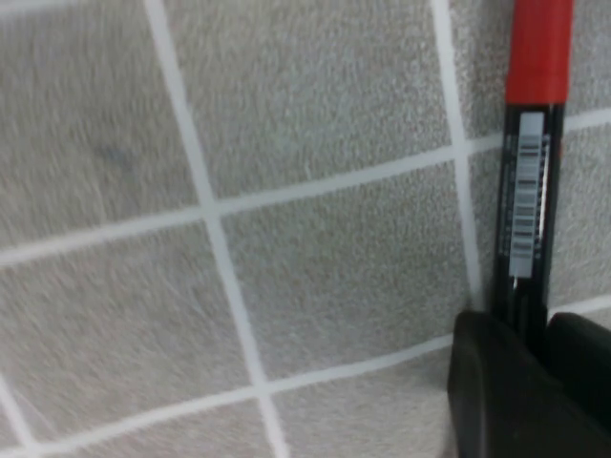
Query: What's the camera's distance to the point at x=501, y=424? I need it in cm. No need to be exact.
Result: Roughly 7 centimeters.
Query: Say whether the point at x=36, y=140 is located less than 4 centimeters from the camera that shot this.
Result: No.
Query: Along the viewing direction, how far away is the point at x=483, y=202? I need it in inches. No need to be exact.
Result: Roughly 4 inches.
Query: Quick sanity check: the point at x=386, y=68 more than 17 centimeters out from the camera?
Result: No.
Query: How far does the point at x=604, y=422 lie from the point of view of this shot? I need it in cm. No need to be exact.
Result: Roughly 9 centimeters.
